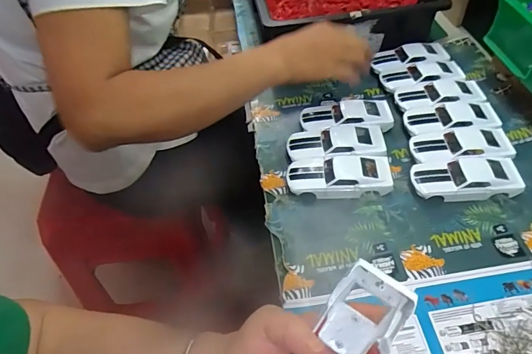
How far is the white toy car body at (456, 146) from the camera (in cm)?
51.3
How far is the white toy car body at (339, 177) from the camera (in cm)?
49.2
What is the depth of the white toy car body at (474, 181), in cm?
48.1
